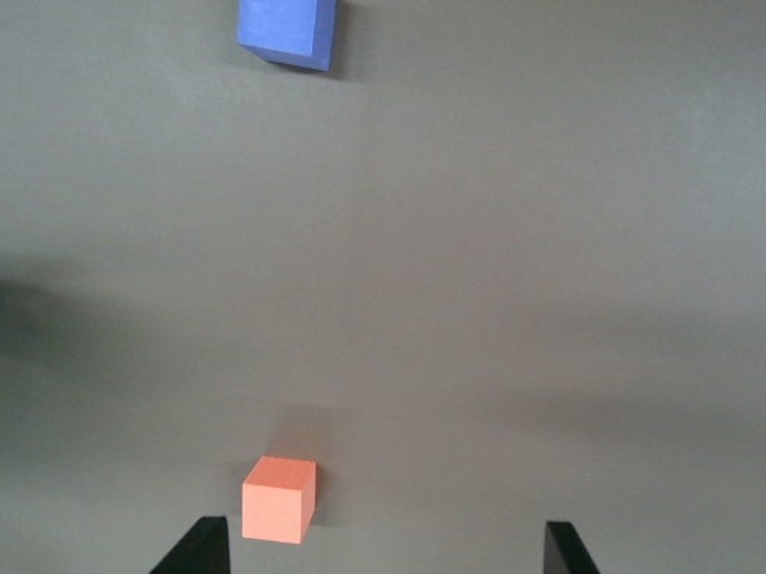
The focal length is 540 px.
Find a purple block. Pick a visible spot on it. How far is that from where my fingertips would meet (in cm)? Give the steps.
Where the fingertips would meet: pixel (391, 530), depth ≈ 16.4 cm
Purple block: pixel (285, 27), depth ≈ 41.1 cm
Forward = object depth − fingertip depth = 41.1 − 16.4 = 24.7 cm
Right of the fingertips ≈ -9.9 cm
Down from the fingertips ≈ -29.8 cm
Total distance = √(forward² + right² + down²) = √(24.7² + (-9.9)² + (-29.8)²) = 40.0 cm
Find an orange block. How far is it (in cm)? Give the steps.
Position in the image: (279, 501)
Opposite edges: (273, 542), (283, 457)
Apparent span = √((283 − 273)² + (542 − 457)²) = 86 px
Real span ≈ 8.5 cm
Depth = focal length × real span / apparent span = 540 × 8.5 / 86 = 53.4 cm
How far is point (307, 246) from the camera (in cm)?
51.7
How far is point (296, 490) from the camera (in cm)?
53.2
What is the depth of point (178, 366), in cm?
55.9
